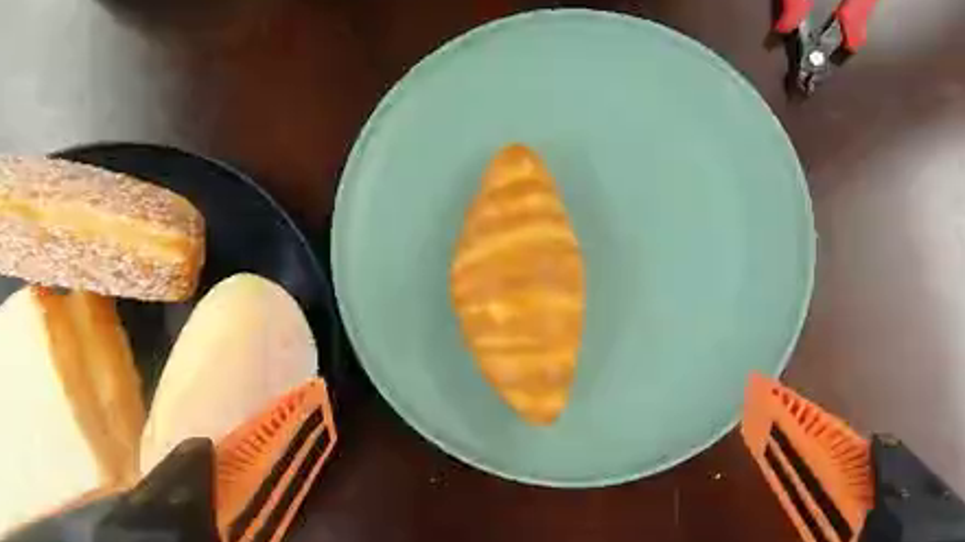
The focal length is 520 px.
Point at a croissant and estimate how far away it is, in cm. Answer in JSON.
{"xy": [521, 285], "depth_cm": 24.9}
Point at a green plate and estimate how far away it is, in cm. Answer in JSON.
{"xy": [703, 191], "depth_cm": 29.2}
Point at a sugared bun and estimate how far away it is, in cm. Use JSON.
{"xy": [71, 226], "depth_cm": 24.6}
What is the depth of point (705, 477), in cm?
28.3
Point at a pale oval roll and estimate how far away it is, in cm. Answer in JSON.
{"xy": [226, 359], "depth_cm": 24.1}
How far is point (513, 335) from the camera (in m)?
0.25
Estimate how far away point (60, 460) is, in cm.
25.4
